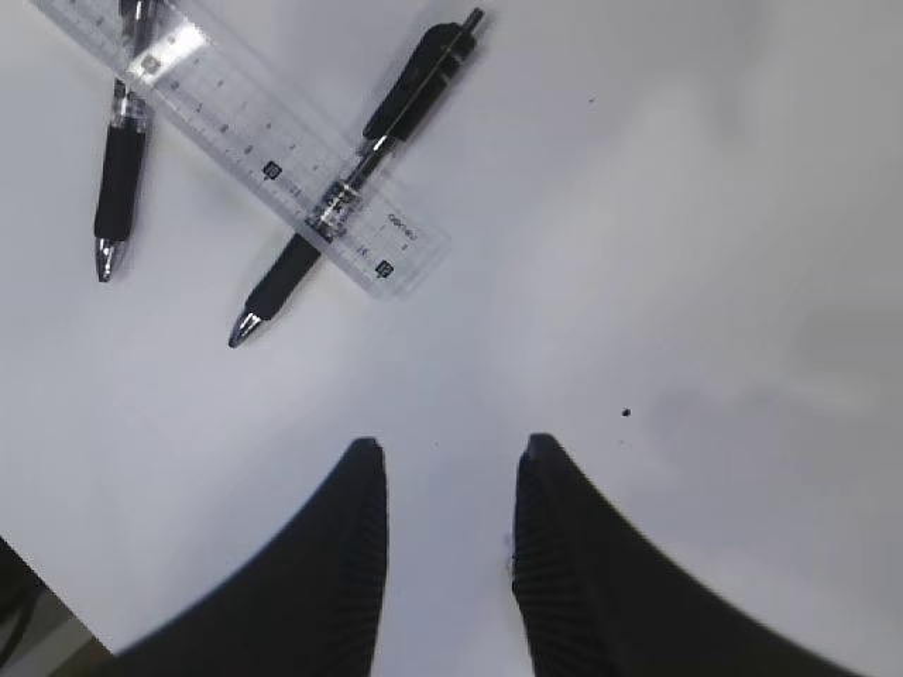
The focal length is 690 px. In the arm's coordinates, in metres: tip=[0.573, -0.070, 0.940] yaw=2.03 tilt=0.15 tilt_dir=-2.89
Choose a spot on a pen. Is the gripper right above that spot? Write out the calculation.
Pen: pixel (446, 45)
Spot straight below the gripper: (428, 273)
Gap right in the image ≈ 0.007 m
Gap up in the image ≈ 0.079 m
Image right, in the arm's axes = (cos(yaw), sin(yaw)) = (cos(2.03), sin(2.03)) = (-0.443, 0.896)
Image up, in the arm's axes = (-sin(yaw), cos(yaw)) = (-0.896, -0.443)
Move = gap right * image right + gap up * image up = 0.007 * (-0.443, 0.896) + 0.079 * (-0.896, -0.443) = (-0.074, -0.029) m
New position = tip + move = (0.573, -0.070) + (-0.074, -0.029) = (0.499, -0.099) m
Distance to move = sqrt((-0.074)^2 + (-0.029)^2) = 0.079 m
Lined up (within 0.02 m)? 0.079 >= 0.02, so no
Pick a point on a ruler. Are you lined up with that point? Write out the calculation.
Ruler: pixel (205, 85)
Spot straight below the gripper: (428, 273)
Gap right in the image ≈ -0.075 m
Gap up in the image ≈ 0.066 m
Image right, in the arm's axes = (cos(yaw), sin(yaw)) = (cos(2.03), sin(2.03)) = (-0.443, 0.896)
Image up, in the arm's axes = (-sin(yaw), cos(yaw)) = (-0.896, -0.443)
Move = gap right * image right + gap up * image up = -0.075 * (-0.443, 0.896) + 0.066 * (-0.896, -0.443) = (-0.026, -0.096) m
New position = tip + move = (0.573, -0.070) + (-0.026, -0.096) = (0.547, -0.166) m
Distance to move = sqrt((-0.026)^2 + (-0.096)^2) = 0.099 m
Lined up (within 0.02 m)? 0.099 >= 0.02, so no
